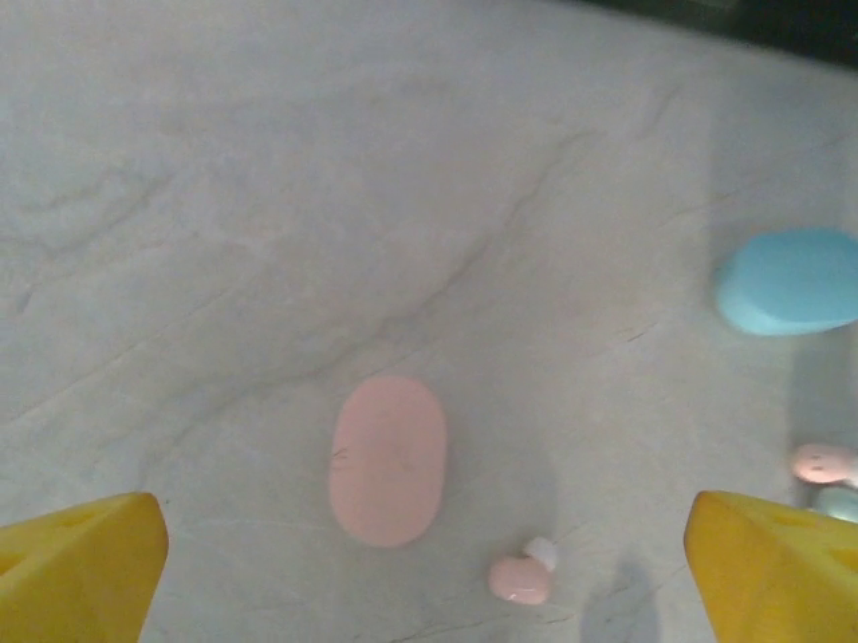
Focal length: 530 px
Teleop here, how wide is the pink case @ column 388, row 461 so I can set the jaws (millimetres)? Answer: I'd estimate 41 mm.
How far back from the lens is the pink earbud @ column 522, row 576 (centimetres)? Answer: Looks like 18.5 cm.
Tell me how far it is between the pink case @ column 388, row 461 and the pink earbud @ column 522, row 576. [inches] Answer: Close to 2.5 in.
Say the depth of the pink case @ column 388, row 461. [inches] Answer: Depth: 7.3 in.
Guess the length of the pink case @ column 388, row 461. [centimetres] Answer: 5.8 cm or so.
